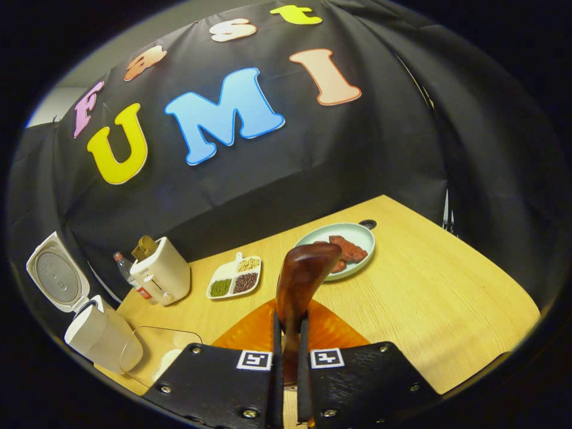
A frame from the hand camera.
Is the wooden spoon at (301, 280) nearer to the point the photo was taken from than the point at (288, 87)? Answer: Yes
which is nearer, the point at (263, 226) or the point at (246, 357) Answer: The point at (246, 357)
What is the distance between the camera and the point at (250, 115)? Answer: 50.6 cm
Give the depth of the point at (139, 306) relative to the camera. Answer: 47.2 cm
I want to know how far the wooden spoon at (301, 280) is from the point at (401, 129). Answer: 69.2 cm
